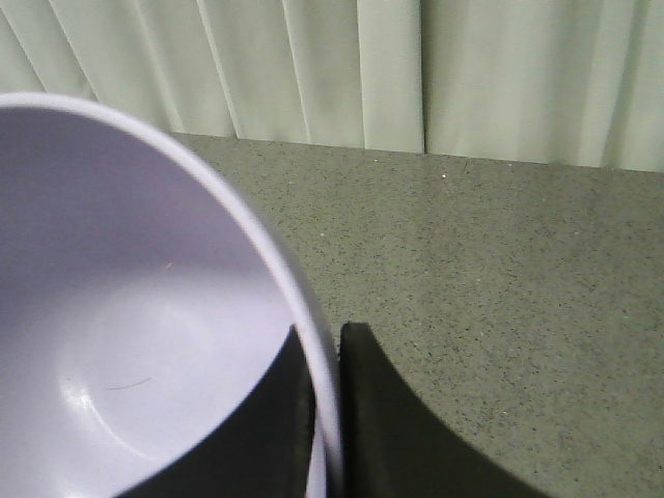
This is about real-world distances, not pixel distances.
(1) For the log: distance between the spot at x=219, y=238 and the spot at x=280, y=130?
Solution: ~66.5 cm
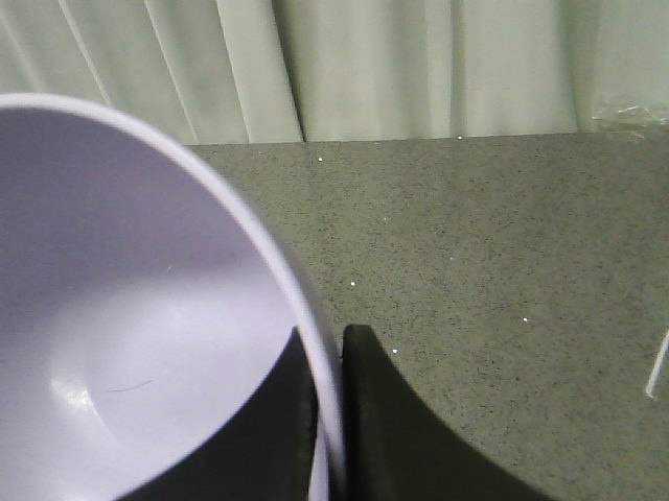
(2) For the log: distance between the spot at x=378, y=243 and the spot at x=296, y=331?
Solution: ~53.8 cm
